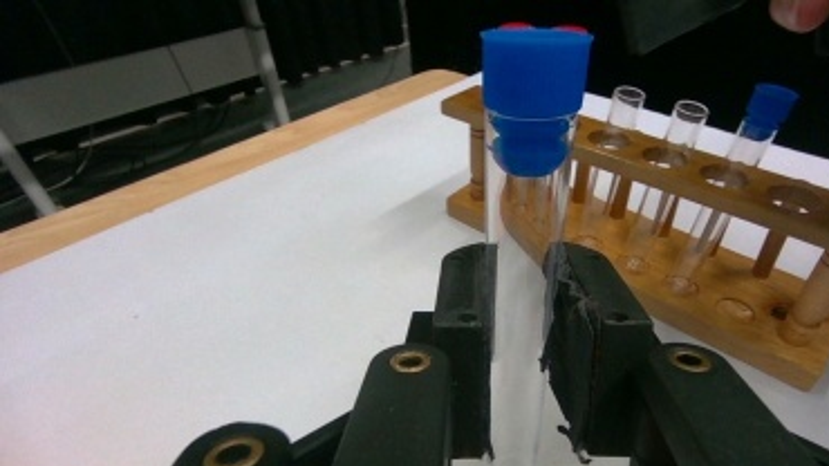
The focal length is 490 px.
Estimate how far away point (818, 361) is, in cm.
23.2
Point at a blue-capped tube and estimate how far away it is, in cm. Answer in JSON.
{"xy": [532, 57], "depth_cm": 5.8}
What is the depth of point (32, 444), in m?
0.221
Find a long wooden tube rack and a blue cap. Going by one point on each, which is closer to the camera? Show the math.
Long wooden tube rack: pixel (762, 314), depth ~ 25.5 cm
Blue cap: pixel (774, 99), depth ~ 19.7 cm
Depths: 19.7 < 25.5
Closer: blue cap
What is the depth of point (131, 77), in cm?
141.3
